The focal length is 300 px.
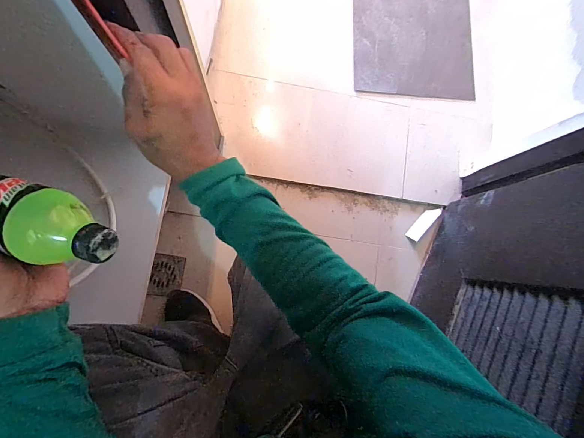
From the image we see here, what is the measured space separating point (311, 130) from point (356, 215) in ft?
0.890

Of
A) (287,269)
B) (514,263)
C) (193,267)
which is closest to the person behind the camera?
(287,269)

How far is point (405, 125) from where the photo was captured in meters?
0.848

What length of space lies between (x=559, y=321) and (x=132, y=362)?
0.544 meters

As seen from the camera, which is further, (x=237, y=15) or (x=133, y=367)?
(x=237, y=15)

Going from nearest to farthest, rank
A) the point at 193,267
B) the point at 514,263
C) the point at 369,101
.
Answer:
1. the point at 514,263
2. the point at 193,267
3. the point at 369,101

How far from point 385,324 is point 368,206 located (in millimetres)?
563

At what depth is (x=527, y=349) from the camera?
418 mm

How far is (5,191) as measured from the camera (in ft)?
0.788

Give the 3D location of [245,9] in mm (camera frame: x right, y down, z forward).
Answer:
(-136, -613, 870)

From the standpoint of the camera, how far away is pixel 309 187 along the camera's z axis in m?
0.819

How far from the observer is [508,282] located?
20.48 inches

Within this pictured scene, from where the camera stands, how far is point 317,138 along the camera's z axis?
0.838 m

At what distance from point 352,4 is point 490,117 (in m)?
0.526

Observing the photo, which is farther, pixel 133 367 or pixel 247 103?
pixel 247 103

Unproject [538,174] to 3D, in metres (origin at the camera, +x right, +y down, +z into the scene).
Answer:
(0.496, -0.090, 0.599)

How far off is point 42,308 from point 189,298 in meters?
0.483

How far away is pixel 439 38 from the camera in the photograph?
878 millimetres

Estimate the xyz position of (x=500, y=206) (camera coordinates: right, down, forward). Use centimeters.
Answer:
(41.8, -2.6, 59.7)

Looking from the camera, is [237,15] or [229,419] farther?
[237,15]

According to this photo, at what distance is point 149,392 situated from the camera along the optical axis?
366 mm

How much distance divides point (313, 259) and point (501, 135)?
76.9cm

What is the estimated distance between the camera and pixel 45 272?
276 millimetres
